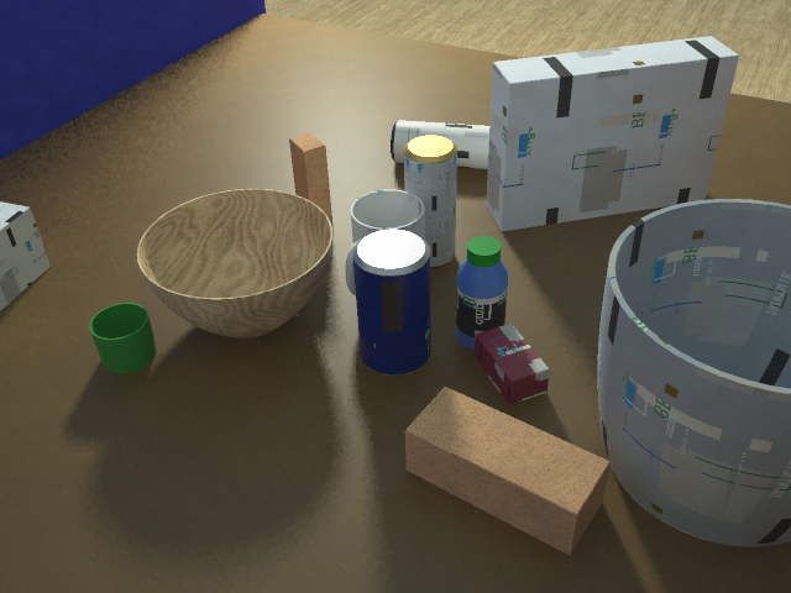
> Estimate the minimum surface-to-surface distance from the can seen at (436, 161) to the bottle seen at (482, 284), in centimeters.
8.8 centimeters
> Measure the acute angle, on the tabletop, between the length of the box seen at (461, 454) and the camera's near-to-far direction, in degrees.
54 deg
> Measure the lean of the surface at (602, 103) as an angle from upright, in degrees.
0 deg
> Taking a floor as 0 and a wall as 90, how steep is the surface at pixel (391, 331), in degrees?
90 deg
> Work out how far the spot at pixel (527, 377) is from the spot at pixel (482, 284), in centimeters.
9.1 centimeters
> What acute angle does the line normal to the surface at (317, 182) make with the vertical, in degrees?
90 deg
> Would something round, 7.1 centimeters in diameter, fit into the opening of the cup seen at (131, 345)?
No
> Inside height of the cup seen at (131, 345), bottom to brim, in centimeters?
4.0 centimeters
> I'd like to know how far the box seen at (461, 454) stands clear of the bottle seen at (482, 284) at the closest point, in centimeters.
10.2 centimeters
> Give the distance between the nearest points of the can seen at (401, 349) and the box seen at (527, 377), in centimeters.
4.0 centimeters
